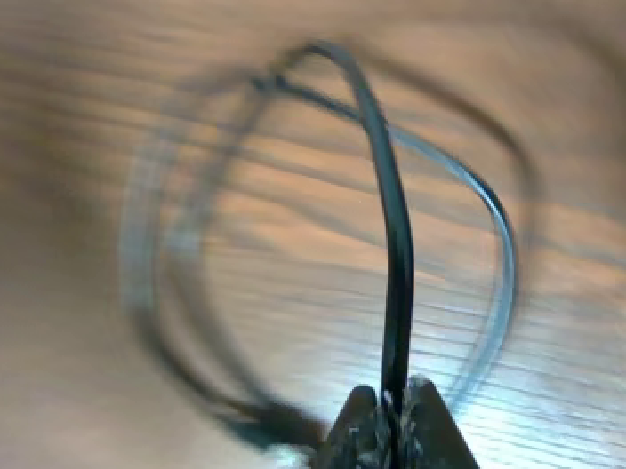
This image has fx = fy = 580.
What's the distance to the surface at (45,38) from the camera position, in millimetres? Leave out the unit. 302
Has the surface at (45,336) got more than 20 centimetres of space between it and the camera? yes
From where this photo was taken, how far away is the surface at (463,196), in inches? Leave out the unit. 7.9
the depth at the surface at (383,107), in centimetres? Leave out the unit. 21.6
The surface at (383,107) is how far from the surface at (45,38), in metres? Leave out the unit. 0.187
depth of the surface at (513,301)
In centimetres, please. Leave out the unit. 19.1
